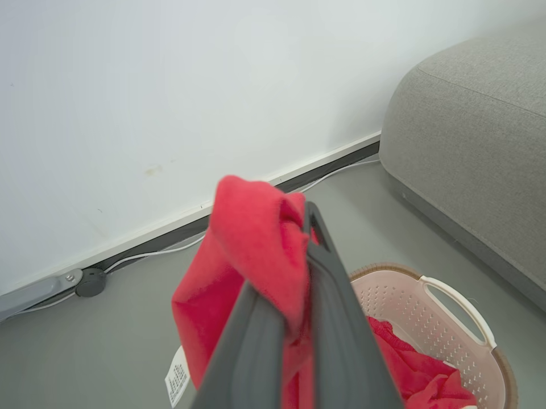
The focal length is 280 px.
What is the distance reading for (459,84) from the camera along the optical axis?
38.3 centimetres

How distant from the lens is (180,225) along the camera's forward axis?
595 millimetres

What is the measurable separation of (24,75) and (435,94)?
1.879ft

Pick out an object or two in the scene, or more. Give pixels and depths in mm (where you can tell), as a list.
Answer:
- seat (520, 170): 325 mm
- held garment (253, 226)
- white label (177, 380)
- basket (458, 307)

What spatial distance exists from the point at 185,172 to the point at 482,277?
0.57m

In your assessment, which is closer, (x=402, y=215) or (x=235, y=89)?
(x=235, y=89)

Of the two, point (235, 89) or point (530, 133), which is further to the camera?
point (235, 89)

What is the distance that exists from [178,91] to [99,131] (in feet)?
0.44

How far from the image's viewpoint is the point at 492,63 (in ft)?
1.23

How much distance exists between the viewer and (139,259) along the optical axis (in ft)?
1.96

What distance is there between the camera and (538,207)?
0.32 meters

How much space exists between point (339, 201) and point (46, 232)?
0.57 metres

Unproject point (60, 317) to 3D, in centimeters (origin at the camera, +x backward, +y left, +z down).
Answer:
(-52.9, 40.0, 21.2)

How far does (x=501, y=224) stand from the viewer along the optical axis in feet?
1.22

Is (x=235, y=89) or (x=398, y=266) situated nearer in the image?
(x=398, y=266)

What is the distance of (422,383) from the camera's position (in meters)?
0.34

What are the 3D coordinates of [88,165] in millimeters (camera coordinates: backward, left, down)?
(-449, 294, -62)

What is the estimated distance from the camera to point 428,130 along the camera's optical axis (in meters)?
0.43
